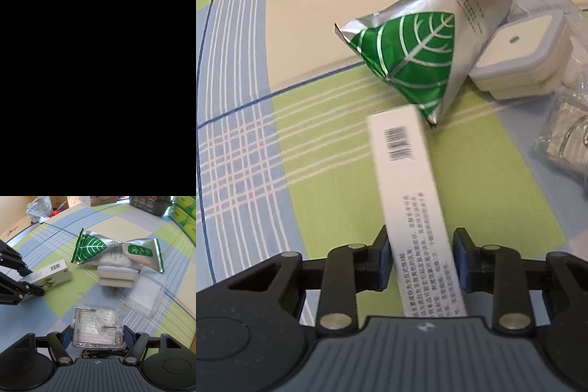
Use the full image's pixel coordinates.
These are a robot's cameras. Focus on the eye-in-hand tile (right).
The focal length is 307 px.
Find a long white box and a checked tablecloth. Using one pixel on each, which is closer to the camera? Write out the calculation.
Long white box: pixel (405, 186), depth ≈ 14.0 cm
Checked tablecloth: pixel (239, 153), depth ≈ 18.8 cm
Compare the depths: 14.0 < 18.8
Closer to the camera: long white box
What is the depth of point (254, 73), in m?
0.21
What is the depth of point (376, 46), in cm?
15.9
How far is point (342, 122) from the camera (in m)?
0.20
